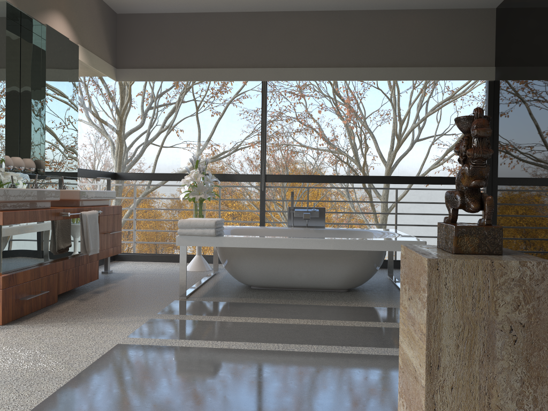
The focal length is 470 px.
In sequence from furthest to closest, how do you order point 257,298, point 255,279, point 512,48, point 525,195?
point 512,48, point 525,195, point 255,279, point 257,298

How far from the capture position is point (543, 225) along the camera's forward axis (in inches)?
165

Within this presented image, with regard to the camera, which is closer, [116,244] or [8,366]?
[8,366]

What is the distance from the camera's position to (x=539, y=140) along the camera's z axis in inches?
170

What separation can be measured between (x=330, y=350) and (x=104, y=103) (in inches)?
249

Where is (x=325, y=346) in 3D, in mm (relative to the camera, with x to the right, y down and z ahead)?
(285, 812, 2643)

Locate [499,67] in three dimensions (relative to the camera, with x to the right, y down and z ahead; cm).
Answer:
(250, -147, 526)

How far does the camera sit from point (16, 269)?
3165 millimetres

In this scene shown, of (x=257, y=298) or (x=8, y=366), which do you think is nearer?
(x=8, y=366)

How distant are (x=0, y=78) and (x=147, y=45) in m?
2.40

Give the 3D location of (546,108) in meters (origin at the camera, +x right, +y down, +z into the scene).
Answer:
(2.40, -0.81, 4.18)

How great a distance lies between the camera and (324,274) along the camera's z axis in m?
4.00

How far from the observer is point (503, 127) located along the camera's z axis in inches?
201

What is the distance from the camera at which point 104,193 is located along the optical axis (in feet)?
14.8

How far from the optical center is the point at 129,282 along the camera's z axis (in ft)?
14.6

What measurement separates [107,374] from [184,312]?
3.81ft

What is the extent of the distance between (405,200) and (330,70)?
2637mm

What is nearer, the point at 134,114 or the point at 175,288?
the point at 175,288

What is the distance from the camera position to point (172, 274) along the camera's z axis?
489 cm

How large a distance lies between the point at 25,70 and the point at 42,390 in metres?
3.18

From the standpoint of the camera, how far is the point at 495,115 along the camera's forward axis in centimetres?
534

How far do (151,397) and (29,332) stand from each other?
4.24 feet

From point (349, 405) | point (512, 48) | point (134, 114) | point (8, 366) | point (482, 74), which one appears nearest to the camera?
point (349, 405)
